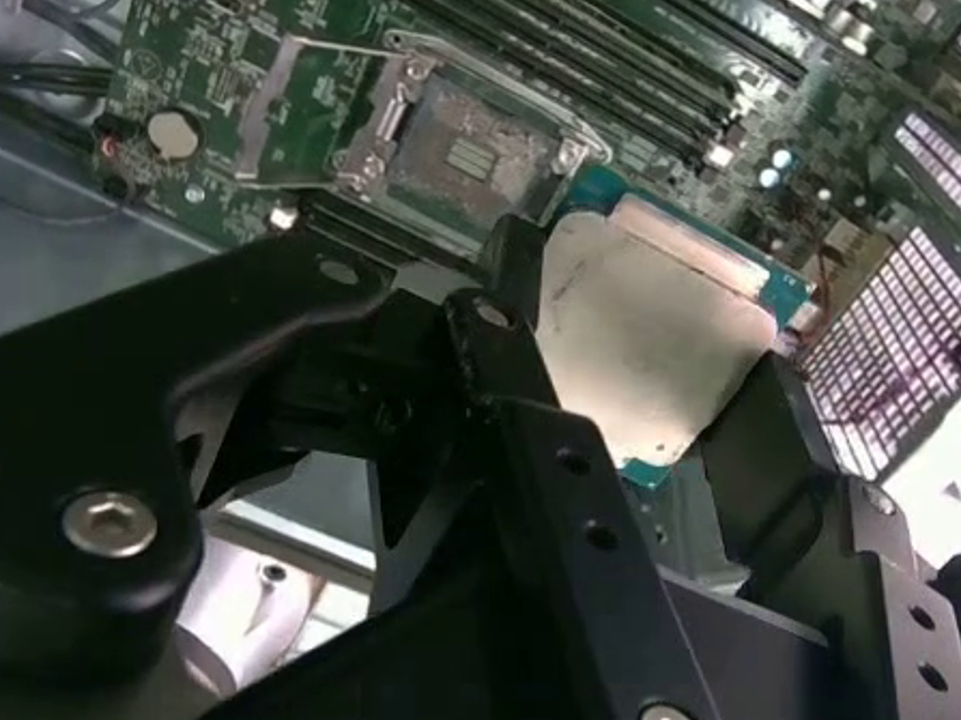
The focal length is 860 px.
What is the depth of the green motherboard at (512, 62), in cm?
34.4
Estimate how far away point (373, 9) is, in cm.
33.1
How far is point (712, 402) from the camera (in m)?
0.157
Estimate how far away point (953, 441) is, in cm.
25.1
